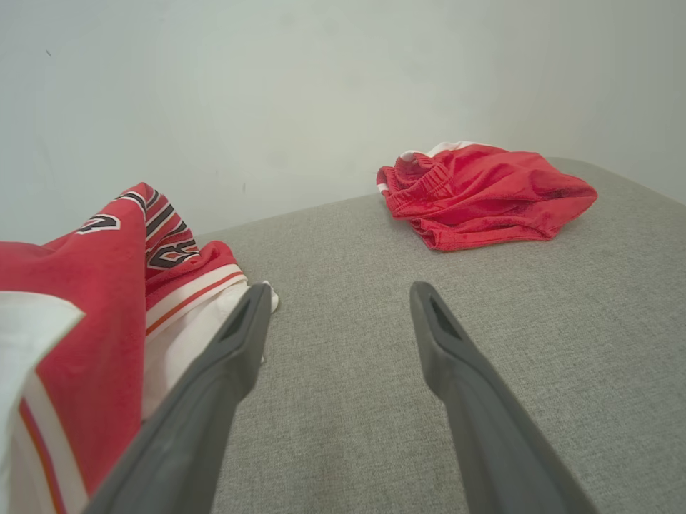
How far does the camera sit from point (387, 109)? about 20.7 in
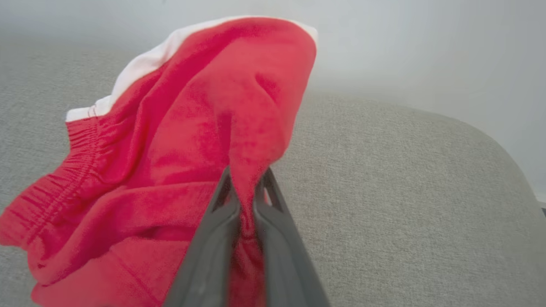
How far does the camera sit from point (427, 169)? about 7.4 in
